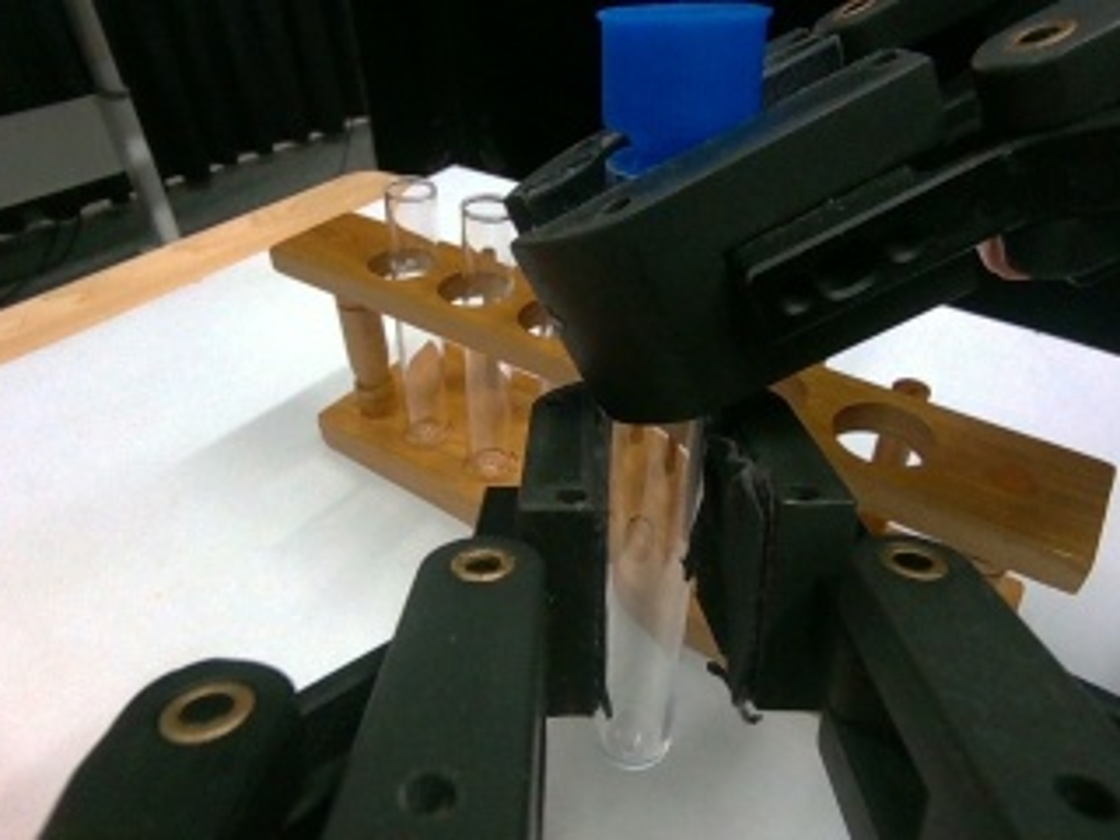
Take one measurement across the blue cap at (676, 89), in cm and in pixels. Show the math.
True span ≈ 1.4 cm
Opposite edges: (603, 89), (757, 89)
Span in the image = 757 - 603 = 154 px
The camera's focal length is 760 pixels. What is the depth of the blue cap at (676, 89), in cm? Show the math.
Depth = focal length · true span / span in the image = 760 · 1.4 / 154 = 6.9 cm
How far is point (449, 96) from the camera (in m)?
1.310
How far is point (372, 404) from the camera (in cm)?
28.6
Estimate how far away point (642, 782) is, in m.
0.195
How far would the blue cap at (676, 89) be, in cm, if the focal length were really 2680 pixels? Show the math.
Depth = focal length · true span / span in the image = 2680 · 1.4 / 154 = 24.4 cm
